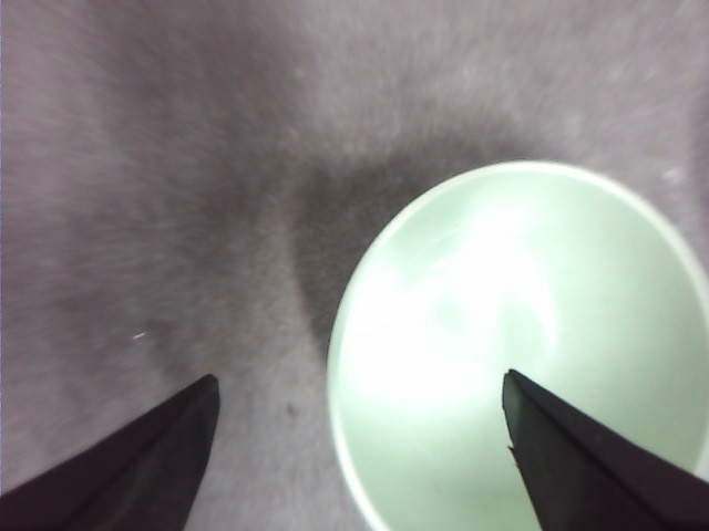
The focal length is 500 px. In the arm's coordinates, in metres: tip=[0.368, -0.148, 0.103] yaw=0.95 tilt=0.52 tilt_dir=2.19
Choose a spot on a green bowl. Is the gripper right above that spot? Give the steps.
Green bowl: at (535, 268)
Where the gripper would land: (347, 376)
Offset right in the picture: about 0.080 m
Offset up in the picture: about 0.039 m
Picture right, in the arm's axes = (cos(yaw), sin(yaw)) = (cos(0.95), sin(0.95)) = (0.582, 0.813)
Picture up, in the arm's axes = (-sin(yaw), cos(yaw)) = (-0.813, 0.582)
Move = offset right * picture right + offset up * picture up = 0.080 * (0.582, 0.813) + 0.039 * (-0.813, 0.582) = (0.015, 0.088) m
New position = tip + move = (0.368, -0.148) + (0.015, 0.088) = (0.383, -0.060) m
Distance to move = sqrt(0.015^2 + 0.088^2) = 0.089 m
Lined up (within 0.02 m)? 0.089 >= 0.02, so no
